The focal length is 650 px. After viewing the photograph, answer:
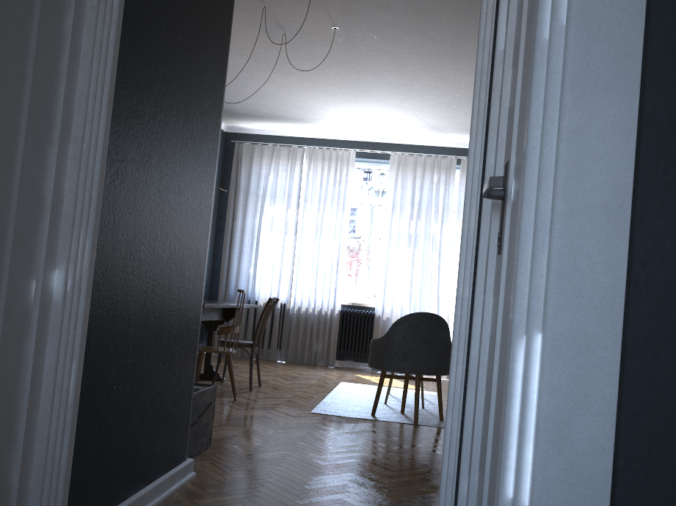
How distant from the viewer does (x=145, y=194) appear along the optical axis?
221cm

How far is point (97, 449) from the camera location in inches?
79.1

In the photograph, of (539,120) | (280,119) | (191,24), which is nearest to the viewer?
(539,120)

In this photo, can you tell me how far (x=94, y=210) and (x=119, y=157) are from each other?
307 mm

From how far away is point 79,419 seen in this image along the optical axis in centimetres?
188

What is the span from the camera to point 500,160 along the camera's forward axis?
5.06 ft

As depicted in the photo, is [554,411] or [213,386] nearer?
[554,411]

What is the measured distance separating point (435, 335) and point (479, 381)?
3216 mm

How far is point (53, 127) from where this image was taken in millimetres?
1682

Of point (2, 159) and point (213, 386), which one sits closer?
point (2, 159)

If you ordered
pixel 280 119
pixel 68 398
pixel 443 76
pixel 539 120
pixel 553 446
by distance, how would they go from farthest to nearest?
pixel 280 119
pixel 443 76
pixel 68 398
pixel 539 120
pixel 553 446

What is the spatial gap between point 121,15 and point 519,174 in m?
1.18

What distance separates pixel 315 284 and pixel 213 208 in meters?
1.70

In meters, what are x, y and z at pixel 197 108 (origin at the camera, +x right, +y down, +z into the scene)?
(-0.56, -0.58, 2.62)

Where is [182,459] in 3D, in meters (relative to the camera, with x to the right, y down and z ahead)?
(-0.67, 0.89, 2.78)

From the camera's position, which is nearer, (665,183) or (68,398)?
(665,183)

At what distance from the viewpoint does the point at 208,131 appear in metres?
2.78

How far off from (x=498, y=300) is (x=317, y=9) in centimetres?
407

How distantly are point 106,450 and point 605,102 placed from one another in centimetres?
190

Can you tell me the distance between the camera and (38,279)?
5.42 feet

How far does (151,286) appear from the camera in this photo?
7.59ft

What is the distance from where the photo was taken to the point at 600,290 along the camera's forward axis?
0.64 meters

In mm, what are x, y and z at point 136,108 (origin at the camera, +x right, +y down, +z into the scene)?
(-638, -460, 2093)
